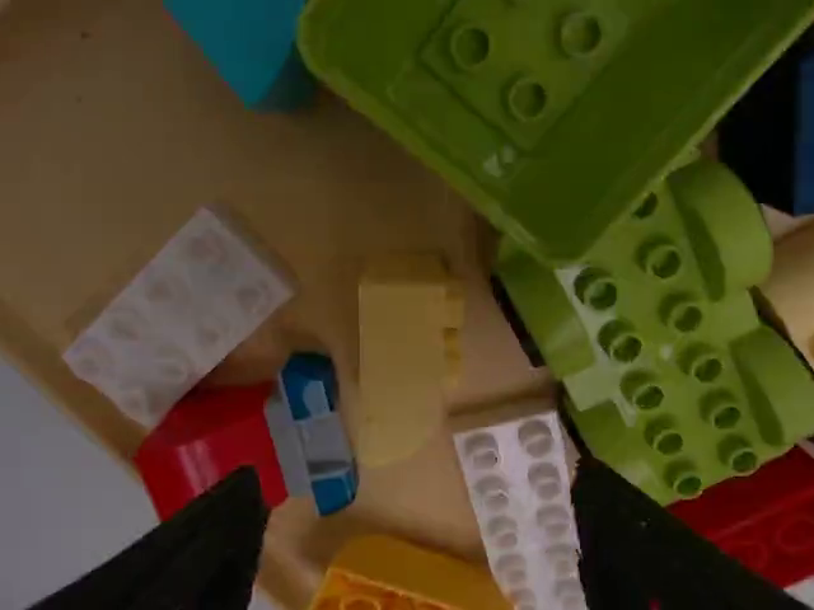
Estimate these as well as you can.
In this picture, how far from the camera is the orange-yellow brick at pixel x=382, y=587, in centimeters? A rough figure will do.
Depth: 15 centimeters.
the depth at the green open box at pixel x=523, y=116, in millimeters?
Estimated at 108 millimeters.
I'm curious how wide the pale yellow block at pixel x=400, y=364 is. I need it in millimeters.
Just about 24 millimeters.
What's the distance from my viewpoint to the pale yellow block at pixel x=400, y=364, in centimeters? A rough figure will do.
About 12 centimeters from the camera.
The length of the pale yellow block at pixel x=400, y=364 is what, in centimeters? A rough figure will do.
Maybe 5 centimeters.
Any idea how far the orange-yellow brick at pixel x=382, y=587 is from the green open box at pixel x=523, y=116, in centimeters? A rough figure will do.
Straight line: 14 centimeters.
